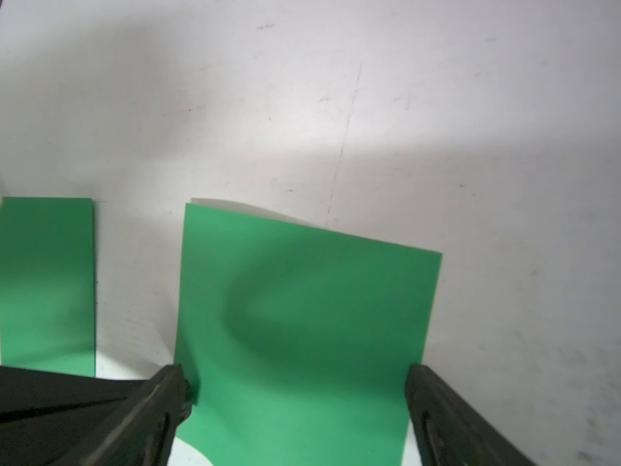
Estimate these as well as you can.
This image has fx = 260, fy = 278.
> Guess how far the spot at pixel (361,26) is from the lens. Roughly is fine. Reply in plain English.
The distance from the camera to the spot at pixel (361,26) is 10 cm.
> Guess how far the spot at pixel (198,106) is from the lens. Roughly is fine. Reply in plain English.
The distance from the camera to the spot at pixel (198,106) is 12 cm.
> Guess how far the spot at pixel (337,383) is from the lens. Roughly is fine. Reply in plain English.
The distance from the camera to the spot at pixel (337,383) is 11 cm.
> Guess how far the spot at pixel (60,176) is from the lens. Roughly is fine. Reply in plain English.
The distance from the camera to the spot at pixel (60,176) is 16 cm.
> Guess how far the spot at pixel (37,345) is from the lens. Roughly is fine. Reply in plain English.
The distance from the camera to the spot at pixel (37,345) is 15 cm.
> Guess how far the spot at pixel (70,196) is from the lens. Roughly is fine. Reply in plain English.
The distance from the camera to the spot at pixel (70,196) is 16 cm.
